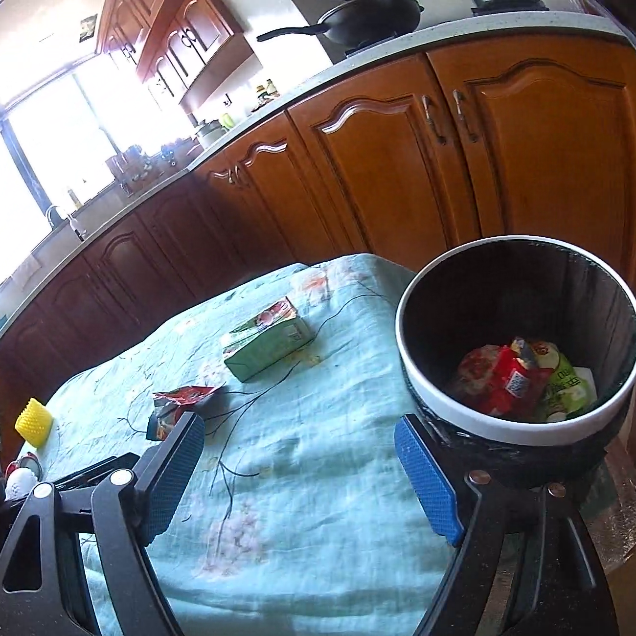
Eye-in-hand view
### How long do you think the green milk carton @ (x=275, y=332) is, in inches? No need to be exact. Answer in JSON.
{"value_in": 3}

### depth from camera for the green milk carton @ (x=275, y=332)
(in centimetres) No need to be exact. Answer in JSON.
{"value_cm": 28}

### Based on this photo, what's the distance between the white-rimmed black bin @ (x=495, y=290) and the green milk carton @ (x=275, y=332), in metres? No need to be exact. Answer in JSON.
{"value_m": 0.22}

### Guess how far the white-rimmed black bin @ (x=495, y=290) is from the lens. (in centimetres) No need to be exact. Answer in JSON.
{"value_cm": 25}

